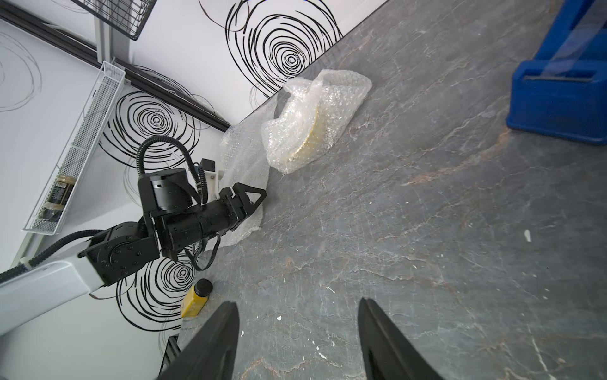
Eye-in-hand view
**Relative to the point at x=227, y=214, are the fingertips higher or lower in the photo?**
lower

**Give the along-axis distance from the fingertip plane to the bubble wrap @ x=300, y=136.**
278 mm

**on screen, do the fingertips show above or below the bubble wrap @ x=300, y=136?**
below

